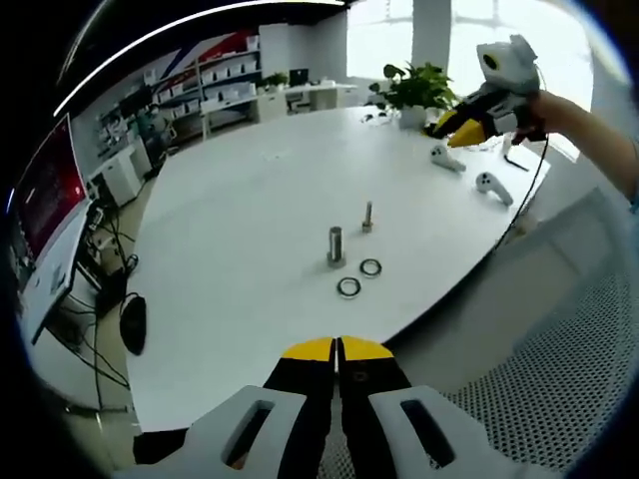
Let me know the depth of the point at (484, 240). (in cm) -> 35.8 centimeters
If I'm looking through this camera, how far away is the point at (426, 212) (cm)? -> 42.2 centimeters
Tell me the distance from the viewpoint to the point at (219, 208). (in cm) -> 45.9 centimeters
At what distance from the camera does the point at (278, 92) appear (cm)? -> 258.2 centimeters
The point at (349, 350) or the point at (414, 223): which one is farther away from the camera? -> The point at (414, 223)
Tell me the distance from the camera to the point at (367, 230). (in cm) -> 38.0 centimeters
